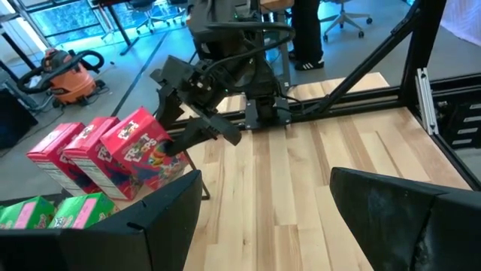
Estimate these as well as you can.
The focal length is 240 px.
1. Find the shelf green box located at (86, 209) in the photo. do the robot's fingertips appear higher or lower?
higher
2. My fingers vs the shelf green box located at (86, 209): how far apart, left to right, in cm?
left by 16.6 centimeters
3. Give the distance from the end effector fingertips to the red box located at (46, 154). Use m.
approximately 0.354 meters
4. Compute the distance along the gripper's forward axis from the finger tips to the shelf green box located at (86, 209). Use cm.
approximately 10.4 centimeters
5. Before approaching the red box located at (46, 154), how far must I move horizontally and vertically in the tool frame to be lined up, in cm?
left by 27.9 centimeters, down by 7.8 centimeters
